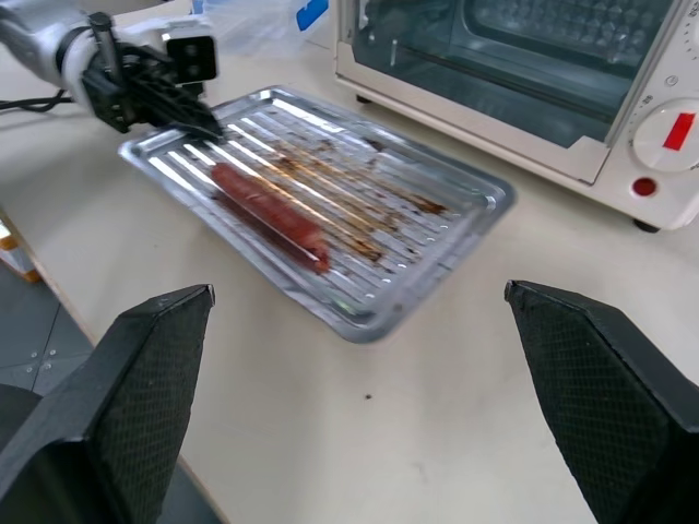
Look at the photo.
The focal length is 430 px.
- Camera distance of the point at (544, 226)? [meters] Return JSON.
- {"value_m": 0.308}
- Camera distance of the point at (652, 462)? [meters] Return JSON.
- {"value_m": 0.058}
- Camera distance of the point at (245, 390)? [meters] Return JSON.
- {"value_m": 0.220}
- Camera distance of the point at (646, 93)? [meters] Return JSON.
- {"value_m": 0.266}
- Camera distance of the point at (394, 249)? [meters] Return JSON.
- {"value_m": 0.270}
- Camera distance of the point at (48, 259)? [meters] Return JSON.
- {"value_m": 0.289}
